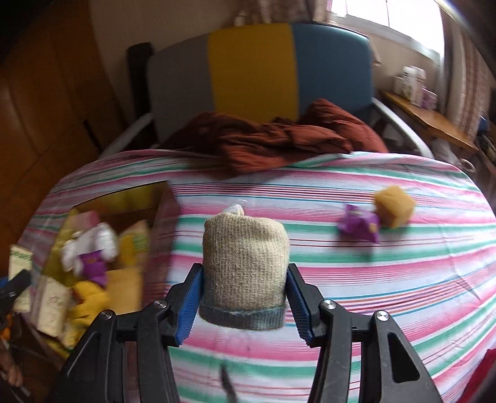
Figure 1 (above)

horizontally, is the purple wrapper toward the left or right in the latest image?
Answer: right
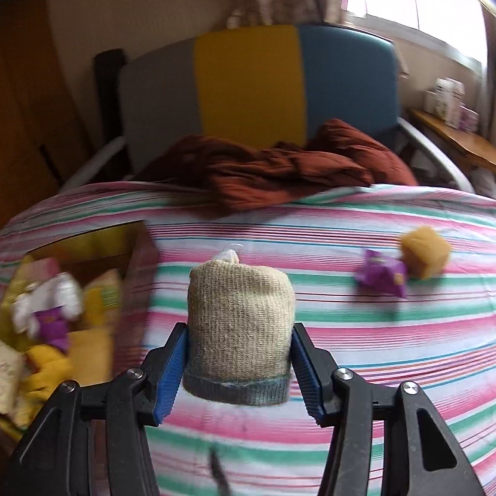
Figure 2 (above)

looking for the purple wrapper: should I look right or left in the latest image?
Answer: right
